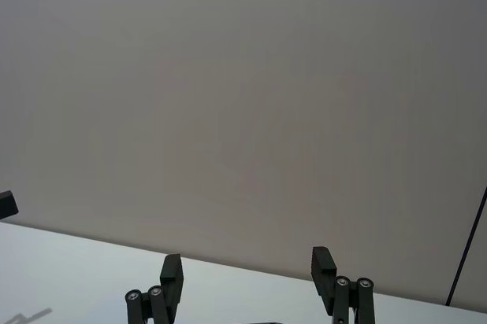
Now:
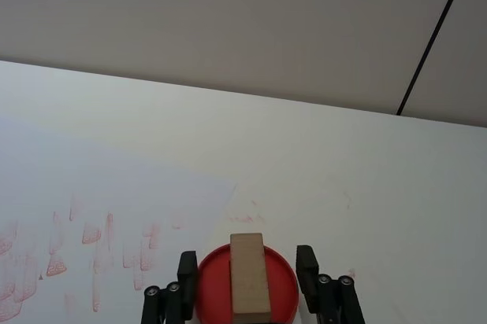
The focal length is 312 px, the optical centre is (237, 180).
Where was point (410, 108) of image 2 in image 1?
[459, 299]
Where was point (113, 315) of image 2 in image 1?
out of view
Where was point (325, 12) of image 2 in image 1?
[378, 232]
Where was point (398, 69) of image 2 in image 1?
[441, 271]
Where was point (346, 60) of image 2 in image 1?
[397, 263]
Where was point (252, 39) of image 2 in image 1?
[321, 244]
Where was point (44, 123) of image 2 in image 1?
hidden
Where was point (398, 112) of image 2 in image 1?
[447, 303]
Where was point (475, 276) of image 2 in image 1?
out of view
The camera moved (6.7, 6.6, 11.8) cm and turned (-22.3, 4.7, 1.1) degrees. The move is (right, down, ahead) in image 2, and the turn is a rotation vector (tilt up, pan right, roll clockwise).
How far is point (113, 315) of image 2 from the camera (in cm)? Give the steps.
Same point in image 1: out of view, so can't triangulate
Depth: about 18.0 cm
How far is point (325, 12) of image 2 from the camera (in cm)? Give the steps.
Same point in image 1: (378, 232)
Lens distortion: small
With the camera's turn undone = (378, 232) rotated by (22.3, -4.7, -1.1) degrees = (349, 107)
Disparity in y = 107 - 12 = 95 px
Pixels from centre = 107 - 180 = -73 px
Depth = (focal length * move down - pixels from centre * move ahead) / disparity = (312 * 6.6 - (-73) * 11.8) / 95 = (2059.2 - (-861.4)) / 95 = 2920.6 / 95 = 30.7 cm
